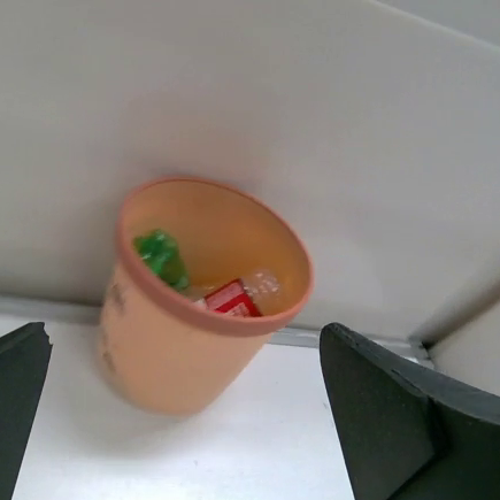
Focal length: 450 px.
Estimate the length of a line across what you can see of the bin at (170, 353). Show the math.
True span ≈ 31.8 cm
Opposite edges: (187, 414), (226, 186)
Span in the image = √((226 − 187)² + (414 − 186)²) = 231 px
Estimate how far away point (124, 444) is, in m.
0.579
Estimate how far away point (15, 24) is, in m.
0.429
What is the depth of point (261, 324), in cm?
47.1
